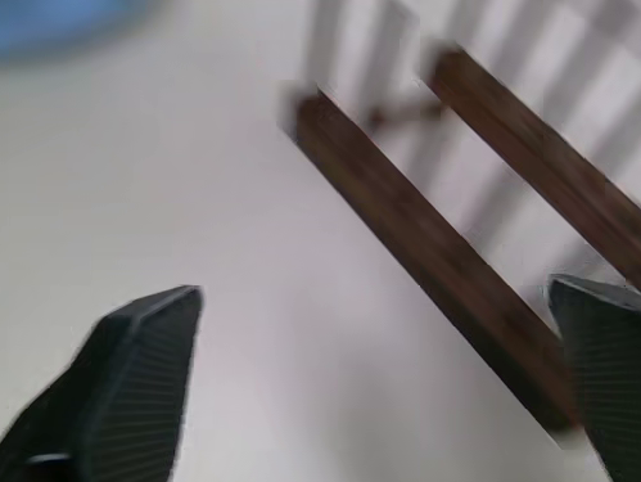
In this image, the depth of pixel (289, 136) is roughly 10.8 inches.
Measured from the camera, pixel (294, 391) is 7.6 inches away.
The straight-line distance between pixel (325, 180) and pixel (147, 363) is 7.7 inches.
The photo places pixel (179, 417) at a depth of 3.4 inches.
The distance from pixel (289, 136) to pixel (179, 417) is 8.1 inches.
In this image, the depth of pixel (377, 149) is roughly 9.9 inches.
